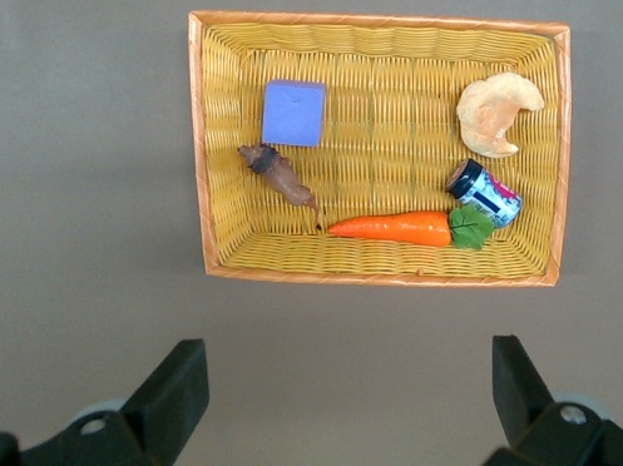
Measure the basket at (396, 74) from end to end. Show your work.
True size ≈ 39.1 cm
Edge pixels: (194, 144), (568, 155)
Apparent size = √((568 − 194)² + (155 − 144)²) = 374 px
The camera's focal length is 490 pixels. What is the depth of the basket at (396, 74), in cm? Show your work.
Distance = focal length × true size ÷ apparent size = 490 × 39.1 ÷ 374 = 51.2 cm
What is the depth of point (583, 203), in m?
0.58
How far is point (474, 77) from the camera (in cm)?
55.0
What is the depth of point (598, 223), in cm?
58.3
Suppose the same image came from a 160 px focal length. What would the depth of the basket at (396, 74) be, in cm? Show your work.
Distance = focal length × true size ÷ apparent size = 160 × 39.1 ÷ 374 = 16.7 cm
